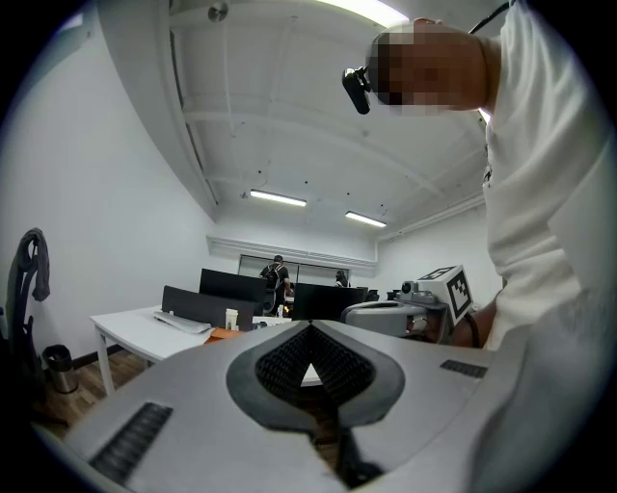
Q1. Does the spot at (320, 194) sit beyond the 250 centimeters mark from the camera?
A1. Yep

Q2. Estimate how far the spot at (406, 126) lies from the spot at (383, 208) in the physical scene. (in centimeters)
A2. 250.3 centimeters

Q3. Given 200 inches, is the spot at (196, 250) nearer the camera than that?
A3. Yep

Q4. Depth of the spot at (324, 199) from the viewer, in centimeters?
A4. 375.7 centimeters

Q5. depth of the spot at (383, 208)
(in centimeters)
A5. 389.8 centimeters

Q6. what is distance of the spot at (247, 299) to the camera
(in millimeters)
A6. 1286 millimeters

